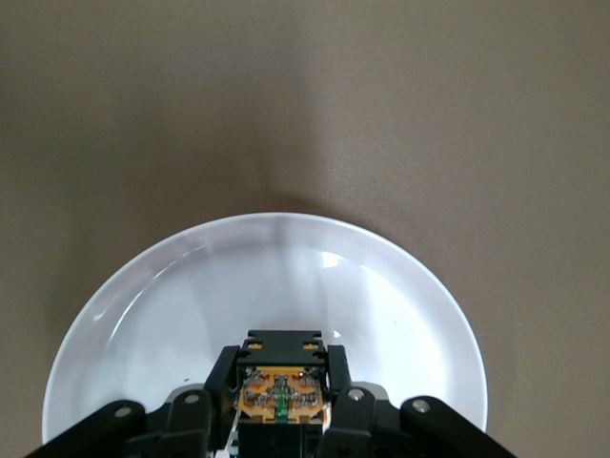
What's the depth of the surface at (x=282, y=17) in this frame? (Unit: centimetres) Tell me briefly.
Estimated at 14.8 centimetres.
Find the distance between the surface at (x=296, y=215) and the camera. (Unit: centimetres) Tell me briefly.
14.7 centimetres, roughly.
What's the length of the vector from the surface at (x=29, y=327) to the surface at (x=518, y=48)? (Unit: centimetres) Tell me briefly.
About 24.3 centimetres, straight-line.
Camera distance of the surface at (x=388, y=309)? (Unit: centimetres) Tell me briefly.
16.3 centimetres from the camera.
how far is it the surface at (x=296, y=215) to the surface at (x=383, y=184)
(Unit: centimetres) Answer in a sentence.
It comes to 4.3 centimetres.
